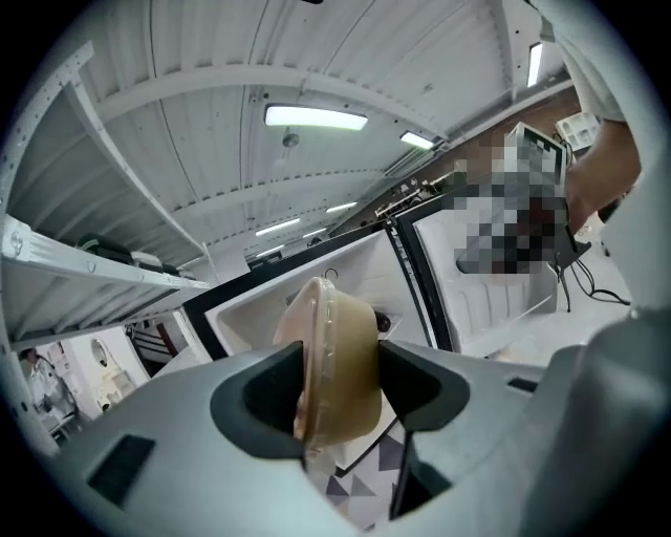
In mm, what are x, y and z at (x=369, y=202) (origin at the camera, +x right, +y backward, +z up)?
(1067, -5036, 2112)

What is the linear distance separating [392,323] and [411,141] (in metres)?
3.223

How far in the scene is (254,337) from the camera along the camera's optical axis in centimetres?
35.0

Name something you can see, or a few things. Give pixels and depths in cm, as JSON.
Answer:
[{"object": "container", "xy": [334, 362], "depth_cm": 7.3}]

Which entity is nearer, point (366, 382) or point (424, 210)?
point (366, 382)

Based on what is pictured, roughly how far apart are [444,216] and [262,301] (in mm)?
482

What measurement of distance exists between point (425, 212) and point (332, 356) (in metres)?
0.348

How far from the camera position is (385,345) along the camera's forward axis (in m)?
0.082

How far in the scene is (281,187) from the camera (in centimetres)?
275.8

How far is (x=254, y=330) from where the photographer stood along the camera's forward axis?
355 millimetres

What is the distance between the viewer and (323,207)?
4.871 m

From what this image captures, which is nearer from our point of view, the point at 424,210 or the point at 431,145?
the point at 424,210

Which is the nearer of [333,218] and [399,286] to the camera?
[399,286]

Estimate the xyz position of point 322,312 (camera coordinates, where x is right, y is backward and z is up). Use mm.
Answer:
(-9, -86, -26)

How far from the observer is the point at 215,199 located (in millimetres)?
2113

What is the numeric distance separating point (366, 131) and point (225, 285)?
122.81 inches

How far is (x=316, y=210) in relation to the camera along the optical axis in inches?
190.87

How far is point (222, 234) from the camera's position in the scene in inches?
137.42
